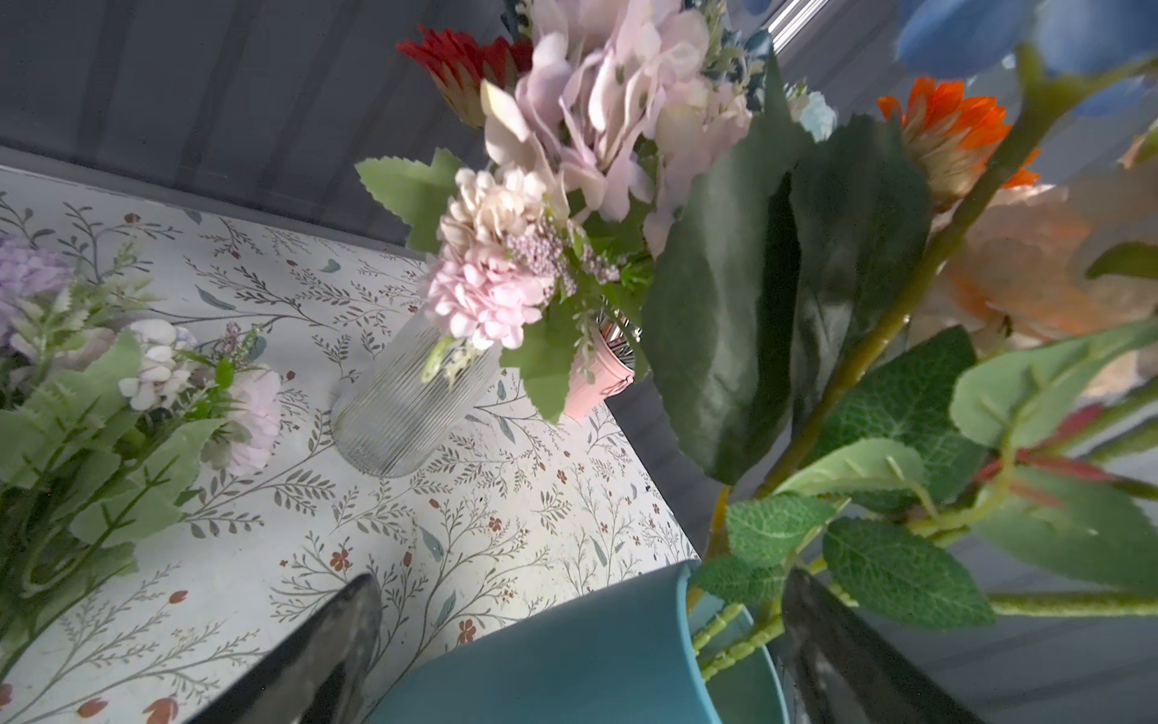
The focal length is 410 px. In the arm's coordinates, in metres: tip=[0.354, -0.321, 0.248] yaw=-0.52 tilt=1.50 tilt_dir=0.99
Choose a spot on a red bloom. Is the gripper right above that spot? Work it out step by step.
Red bloom: pixel (448, 53)
Spot straight below the gripper: below the picture
Gap right in the picture ≈ -0.118 m
Gap up in the picture ≈ 0.178 m
Picture right, in the arm's axes = (cos(yaw), sin(yaw)) = (cos(-0.52), sin(-0.52)) = (0.868, -0.497)
Picture up, in the arm's axes = (-sin(yaw), cos(yaw)) = (0.497, 0.868)
Move = gap right * picture right + gap up * picture up = -0.118 * (0.868, -0.497) + 0.178 * (0.497, 0.868) = (-0.014, 0.213) m
New position = tip + move = (0.354, -0.321) + (-0.014, 0.213) = (0.340, -0.108) m
Length of the move = sqrt((-0.014)^2 + 0.213^2) = 0.213 m
Lined up (within 0.02 m)? 0.213 >= 0.02, so no
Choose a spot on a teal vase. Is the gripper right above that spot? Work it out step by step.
Teal vase: pixel (597, 662)
Spot straight below the gripper: below the picture
Gap right in the picture ≈ 0.059 m
Gap up in the picture ≈ 0.020 m
Picture right, in the arm's axes = (cos(yaw), sin(yaw)) = (cos(-0.52), sin(-0.52)) = (0.868, -0.497)
Picture up, in the arm's axes = (-sin(yaw), cos(yaw)) = (0.497, 0.868)
Move = gap right * picture right + gap up * picture up = 0.059 * (0.868, -0.497) + 0.020 * (0.497, 0.868) = (0.061, -0.012) m
New position = tip + move = (0.354, -0.321) + (0.061, -0.012) = (0.415, -0.333) m
Length of the move = sqrt(0.061^2 + (-0.012)^2) = 0.062 m
Lined up (within 0.02 m)? 0.062 >= 0.02, so no
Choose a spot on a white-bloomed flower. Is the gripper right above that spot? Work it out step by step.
White-bloomed flower: pixel (151, 390)
Spot straight below the gripper: below the picture
Gap right in the picture ≈ -0.134 m
Gap up in the picture ≈ 0.099 m
Picture right, in the arm's axes = (cos(yaw), sin(yaw)) = (cos(-0.52), sin(-0.52)) = (0.868, -0.497)
Picture up, in the arm's axes = (-sin(yaw), cos(yaw)) = (0.497, 0.868)
Move = gap right * picture right + gap up * picture up = -0.134 * (0.868, -0.497) + 0.099 * (0.497, 0.868) = (-0.067, 0.153) m
New position = tip + move = (0.354, -0.321) + (-0.067, 0.153) = (0.287, -0.168) m
Length of the move = sqrt((-0.067)^2 + 0.153^2) = 0.167 m
Lined up (within 0.02 m)? 0.167 >= 0.02, so no
